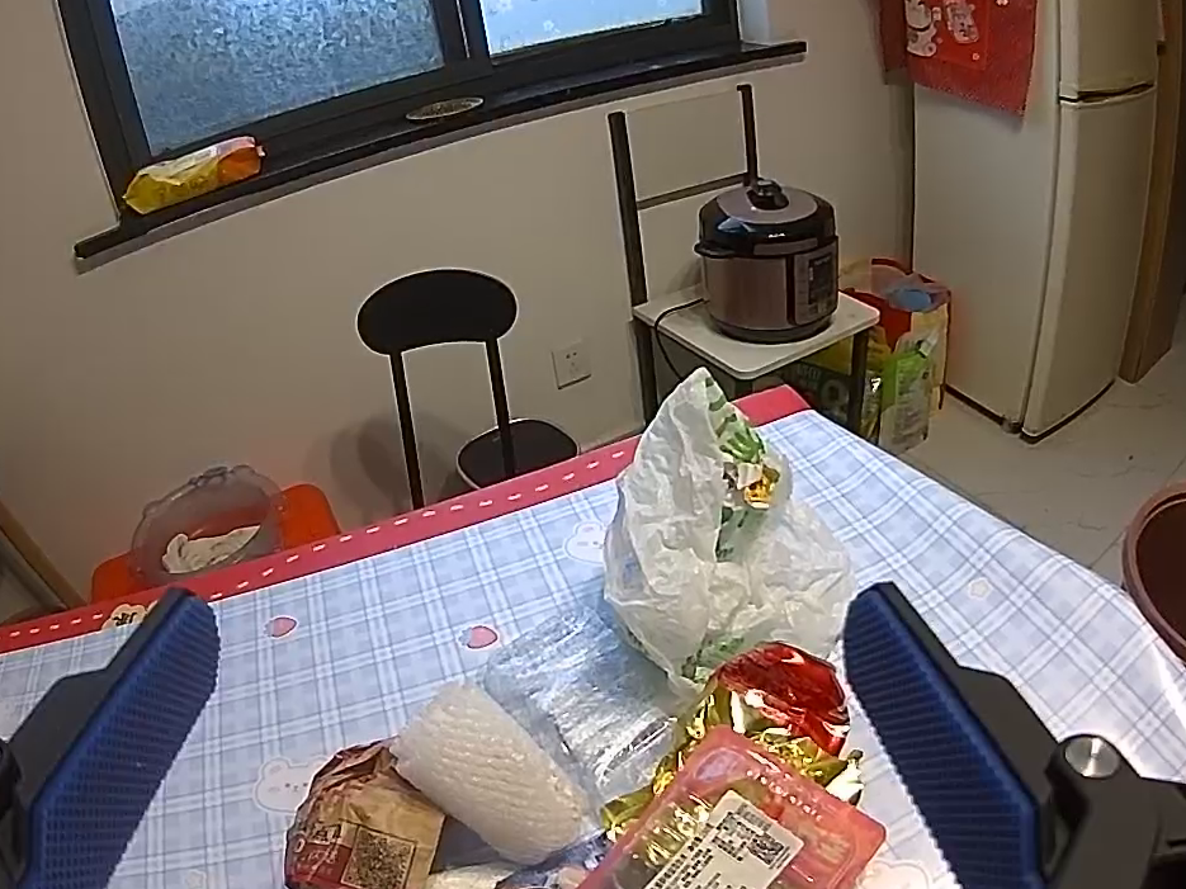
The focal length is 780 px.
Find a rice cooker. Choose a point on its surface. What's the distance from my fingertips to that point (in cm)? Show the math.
Where the fingertips would meet: pixel (532, 580), depth: about 13.1 cm
Rice cooker: pixel (769, 237), depth: about 136.5 cm
Ahead = object depth - fingertip depth = 136.5 - 13.1 = 123.4 cm
Right of the fingertips: about 43.0 cm
Down from the fingertips: about -28.9 cm
Distance = sqrt(ahead^2 + right^2 + down^2) = sqrt(123.4^2 + 43.0^2 + (-28.9)^2) = 133.8 cm
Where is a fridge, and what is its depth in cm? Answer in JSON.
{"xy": [1029, 208], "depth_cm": 147.0}
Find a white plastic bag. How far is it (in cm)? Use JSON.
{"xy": [712, 570], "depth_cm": 46.9}
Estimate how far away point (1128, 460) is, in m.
1.540
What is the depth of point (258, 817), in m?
0.472
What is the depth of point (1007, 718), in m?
0.074
